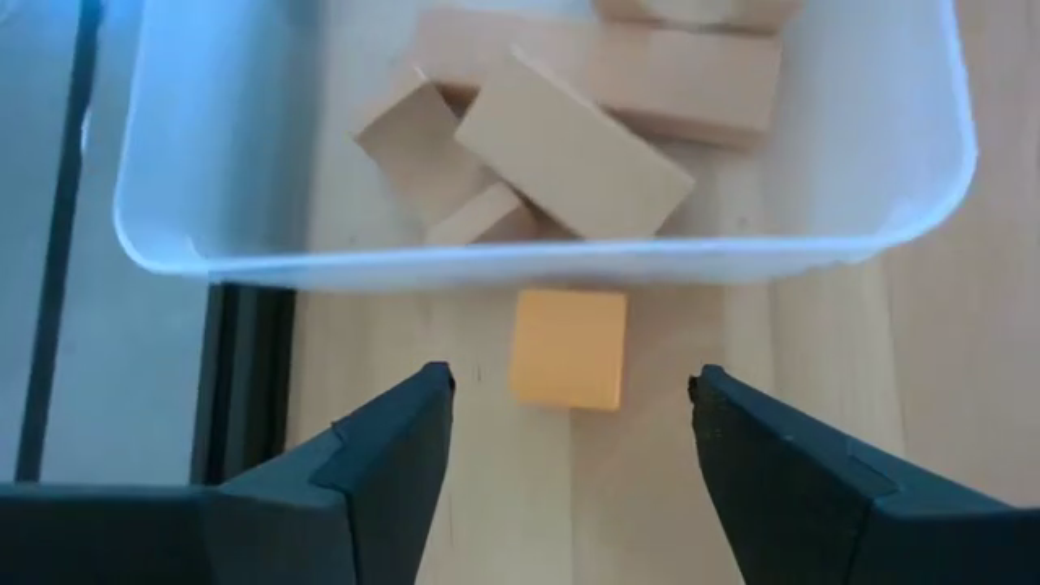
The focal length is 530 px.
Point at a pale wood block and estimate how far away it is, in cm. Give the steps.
Pixel: (434, 173)
Edge pixels: (385, 176), (457, 119)
Size in pixels = sqrt((457 - 385)**2 + (176 - 119)**2) = 92 px
Real size ~ 3.0 cm
Depth = focal length * real size / size in pixels = 530 * 3.0 / 92 = 17.3 cm
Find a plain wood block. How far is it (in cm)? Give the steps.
Pixel: (680, 82)
Edge pixels: (411, 59), (773, 94)
Size in pixels = sqrt((773 - 411)**2 + (94 - 59)**2) = 364 px
Real size ~ 11.7 cm
Depth = focal length * real size / size in pixels = 530 * 11.7 / 364 = 17.0 cm
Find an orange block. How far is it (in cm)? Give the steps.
Pixel: (569, 333)
Edge pixels: (563, 405), (571, 291)
Size in pixels = sqrt((571 - 563)**2 + (405 - 291)**2) = 114 px
Real size ~ 3.0 cm
Depth = focal length * real size / size in pixels = 530 * 3.0 / 114 = 13.9 cm
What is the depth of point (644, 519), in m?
0.151
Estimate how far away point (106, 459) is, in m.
0.193
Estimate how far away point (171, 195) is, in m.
0.139
